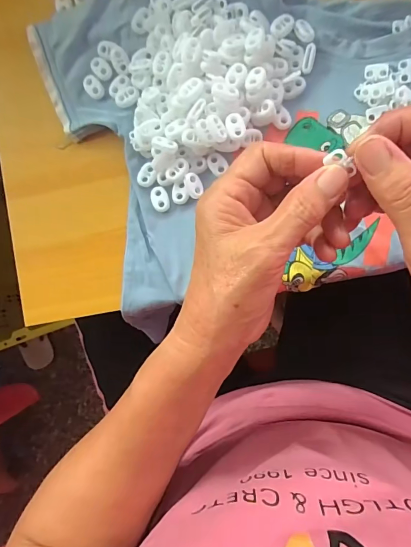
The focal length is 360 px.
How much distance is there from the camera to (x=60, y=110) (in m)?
0.334

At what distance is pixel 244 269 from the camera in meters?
0.190

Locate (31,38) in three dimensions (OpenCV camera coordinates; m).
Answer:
(-0.158, -0.214, 0.332)

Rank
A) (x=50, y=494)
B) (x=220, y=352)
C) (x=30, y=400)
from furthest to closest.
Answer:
(x=30, y=400), (x=50, y=494), (x=220, y=352)

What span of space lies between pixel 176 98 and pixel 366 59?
0.532ft

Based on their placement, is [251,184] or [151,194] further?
[151,194]

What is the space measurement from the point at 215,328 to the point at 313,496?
0.121 m

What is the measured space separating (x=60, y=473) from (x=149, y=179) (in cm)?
24.3

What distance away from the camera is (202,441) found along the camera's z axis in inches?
12.98

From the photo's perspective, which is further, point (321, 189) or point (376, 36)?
point (376, 36)

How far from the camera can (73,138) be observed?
0.330 meters

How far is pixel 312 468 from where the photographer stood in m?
0.240

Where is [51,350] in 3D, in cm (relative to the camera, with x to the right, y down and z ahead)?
(-37.2, 18.7, 88.1)

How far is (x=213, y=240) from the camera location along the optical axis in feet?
0.667

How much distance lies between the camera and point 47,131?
366 mm

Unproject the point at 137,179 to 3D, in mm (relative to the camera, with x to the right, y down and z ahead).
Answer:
(-60, -83, 321)

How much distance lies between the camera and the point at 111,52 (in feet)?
1.062

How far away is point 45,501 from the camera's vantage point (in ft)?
0.873

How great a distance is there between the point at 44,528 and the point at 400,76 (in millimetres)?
439

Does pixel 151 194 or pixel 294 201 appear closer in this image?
pixel 294 201

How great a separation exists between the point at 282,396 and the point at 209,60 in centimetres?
31.6

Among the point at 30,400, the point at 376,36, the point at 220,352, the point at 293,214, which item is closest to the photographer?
the point at 293,214

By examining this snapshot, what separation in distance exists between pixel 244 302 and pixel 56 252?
21.2cm
